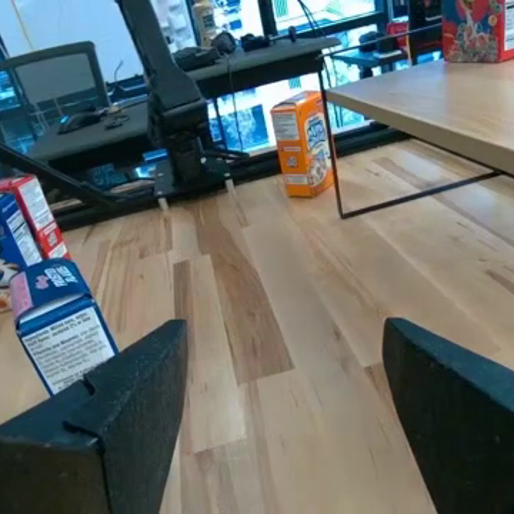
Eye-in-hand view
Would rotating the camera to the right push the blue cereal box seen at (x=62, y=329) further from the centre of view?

yes

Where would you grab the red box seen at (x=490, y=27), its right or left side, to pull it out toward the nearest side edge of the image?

right

